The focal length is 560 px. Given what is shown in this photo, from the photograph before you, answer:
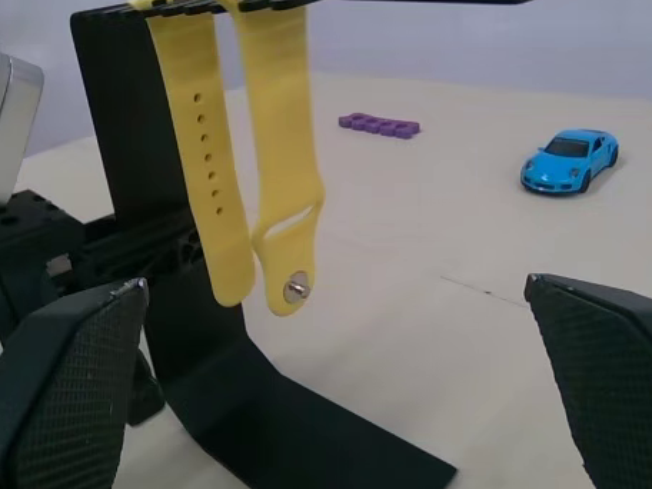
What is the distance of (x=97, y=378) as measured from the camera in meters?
0.07

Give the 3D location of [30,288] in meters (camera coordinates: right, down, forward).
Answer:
(-0.081, 0.012, 0.149)

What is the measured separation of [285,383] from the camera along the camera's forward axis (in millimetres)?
256

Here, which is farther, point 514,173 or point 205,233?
point 514,173

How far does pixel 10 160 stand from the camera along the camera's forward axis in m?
0.14

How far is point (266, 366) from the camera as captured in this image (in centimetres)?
26.2

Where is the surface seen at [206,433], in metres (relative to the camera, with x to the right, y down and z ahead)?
(-0.050, 0.080, 0.233)

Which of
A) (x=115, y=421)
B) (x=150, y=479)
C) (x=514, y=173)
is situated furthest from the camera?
(x=514, y=173)

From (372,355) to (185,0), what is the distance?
191 millimetres

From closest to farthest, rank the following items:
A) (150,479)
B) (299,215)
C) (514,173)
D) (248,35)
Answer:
1. (248,35)
2. (299,215)
3. (150,479)
4. (514,173)

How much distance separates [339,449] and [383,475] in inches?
0.81

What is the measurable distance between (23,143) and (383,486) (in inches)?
6.54

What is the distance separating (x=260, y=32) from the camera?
0.417 ft

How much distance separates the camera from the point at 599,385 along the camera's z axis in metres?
0.08

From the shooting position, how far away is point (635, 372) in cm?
7.5

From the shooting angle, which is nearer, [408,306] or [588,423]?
[588,423]

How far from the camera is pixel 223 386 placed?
0.820 ft

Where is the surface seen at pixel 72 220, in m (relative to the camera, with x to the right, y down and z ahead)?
(-0.076, -0.007, 0.162)

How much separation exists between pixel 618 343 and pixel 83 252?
0.14m

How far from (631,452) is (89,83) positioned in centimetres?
15.6

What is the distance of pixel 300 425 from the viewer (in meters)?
0.23

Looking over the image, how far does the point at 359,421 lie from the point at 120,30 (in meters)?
0.17

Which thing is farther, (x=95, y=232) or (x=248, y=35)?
(x=95, y=232)
